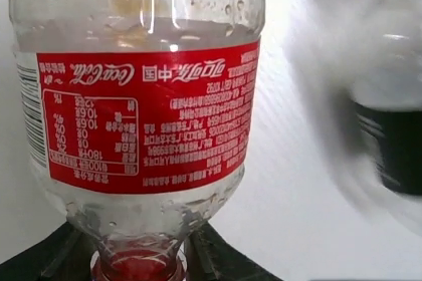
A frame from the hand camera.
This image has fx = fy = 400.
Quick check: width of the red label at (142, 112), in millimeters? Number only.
31
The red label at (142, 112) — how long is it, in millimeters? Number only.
51
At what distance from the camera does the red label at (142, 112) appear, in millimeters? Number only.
83
